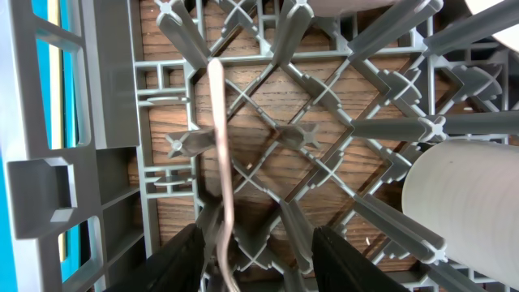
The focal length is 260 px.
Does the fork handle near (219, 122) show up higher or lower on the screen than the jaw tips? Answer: higher
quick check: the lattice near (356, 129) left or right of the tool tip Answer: right
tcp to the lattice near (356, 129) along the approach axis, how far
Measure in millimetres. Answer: 89
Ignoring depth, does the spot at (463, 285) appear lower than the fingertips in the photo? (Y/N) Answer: Y
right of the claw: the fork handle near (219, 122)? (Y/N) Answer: N
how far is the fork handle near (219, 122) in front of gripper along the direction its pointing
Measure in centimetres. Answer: 7.9
